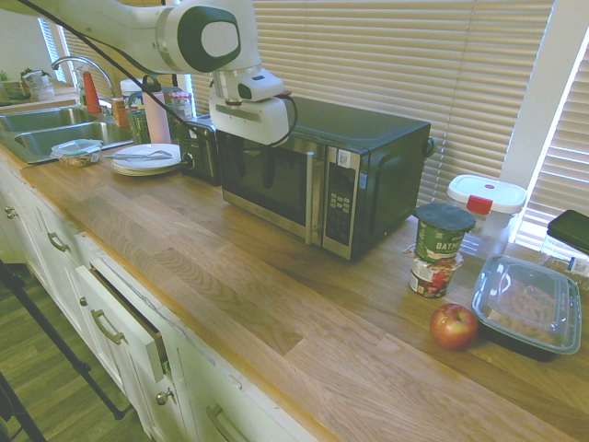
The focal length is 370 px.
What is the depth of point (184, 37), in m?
0.490
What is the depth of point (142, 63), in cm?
56.8
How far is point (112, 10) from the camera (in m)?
0.511
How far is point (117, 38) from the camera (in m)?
0.528
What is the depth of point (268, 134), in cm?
61.5
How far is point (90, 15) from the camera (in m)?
0.484
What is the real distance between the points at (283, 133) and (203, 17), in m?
0.206
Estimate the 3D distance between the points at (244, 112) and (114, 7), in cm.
23.6
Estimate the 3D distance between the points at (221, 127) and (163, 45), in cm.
22.1
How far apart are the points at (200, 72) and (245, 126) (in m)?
0.140
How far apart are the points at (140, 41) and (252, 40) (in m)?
0.169
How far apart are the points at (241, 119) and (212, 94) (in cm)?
9.2
